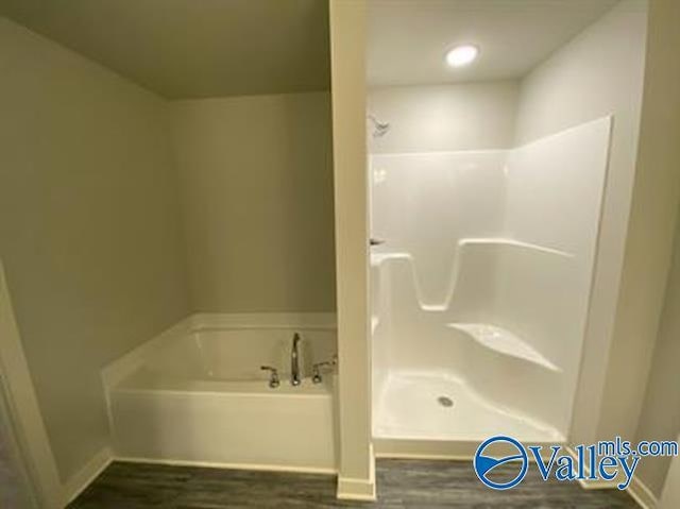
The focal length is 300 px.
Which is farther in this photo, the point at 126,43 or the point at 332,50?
the point at 126,43

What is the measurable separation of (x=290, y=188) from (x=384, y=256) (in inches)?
34.4

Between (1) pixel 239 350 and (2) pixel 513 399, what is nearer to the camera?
(2) pixel 513 399

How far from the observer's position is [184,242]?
7.73ft

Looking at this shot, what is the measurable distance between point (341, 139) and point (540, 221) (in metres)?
1.45

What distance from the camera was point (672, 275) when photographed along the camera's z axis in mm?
1206

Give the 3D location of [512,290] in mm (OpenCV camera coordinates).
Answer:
(1222, 256, 2119)

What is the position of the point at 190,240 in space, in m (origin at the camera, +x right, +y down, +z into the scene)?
(-1.17, -0.11, 2.36)

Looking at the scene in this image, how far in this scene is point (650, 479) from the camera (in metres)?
1.27

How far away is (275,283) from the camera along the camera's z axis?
7.74 ft

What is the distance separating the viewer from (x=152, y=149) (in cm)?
204

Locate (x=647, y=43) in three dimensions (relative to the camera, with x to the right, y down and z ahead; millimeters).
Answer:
(1139, -783, 1108)

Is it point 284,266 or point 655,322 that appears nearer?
point 655,322

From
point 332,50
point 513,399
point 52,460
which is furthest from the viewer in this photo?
point 513,399

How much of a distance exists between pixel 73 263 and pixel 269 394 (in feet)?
3.78

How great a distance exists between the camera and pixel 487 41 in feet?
5.17

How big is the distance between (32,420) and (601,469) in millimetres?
2529

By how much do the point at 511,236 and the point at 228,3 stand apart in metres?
2.14

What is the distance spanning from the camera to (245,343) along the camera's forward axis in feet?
7.76

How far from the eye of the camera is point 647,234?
1.20 metres

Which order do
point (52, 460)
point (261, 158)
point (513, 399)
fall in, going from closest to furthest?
point (52, 460) → point (513, 399) → point (261, 158)

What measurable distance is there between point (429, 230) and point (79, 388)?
230 centimetres

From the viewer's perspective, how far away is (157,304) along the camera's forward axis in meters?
2.05
